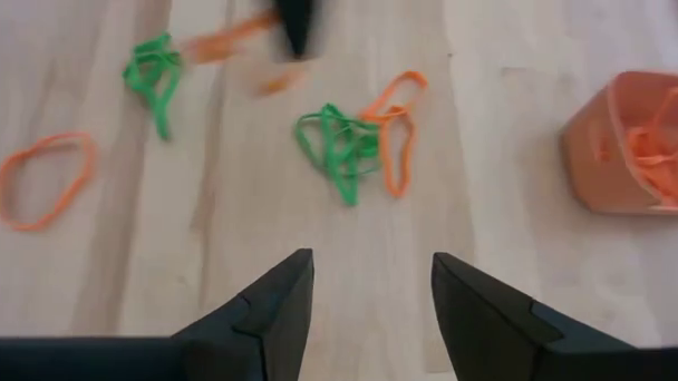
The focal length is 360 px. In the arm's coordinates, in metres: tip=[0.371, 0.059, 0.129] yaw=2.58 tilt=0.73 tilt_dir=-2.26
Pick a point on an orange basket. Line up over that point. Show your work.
Orange basket: pixel (606, 132)
Going straight down, the gripper lands at: (333, 302)
Offset right in the picture ≈ 0.189 m
Offset up in the picture ≈ 0.117 m
Picture right, in the arm's axes = (cos(yaw), sin(yaw)) = (cos(2.58), sin(2.58)) = (-0.846, 0.533)
Picture up, in the arm's axes = (-sin(yaw), cos(yaw)) = (-0.533, -0.846)
Move = offset right × picture right + offset up × picture up = 0.189 × (-0.846, 0.533) + 0.117 × (-0.533, -0.846) = (-0.222, 0.002) m
New position = tip + move = (0.371, 0.059) + (-0.222, 0.002) = (0.149, 0.061) m
Distance to move = √((-0.222)² + 0.002²) = 0.222 m
Lined up to begin with (within 0.02 m)? 0.222 ≥ 0.02, so no
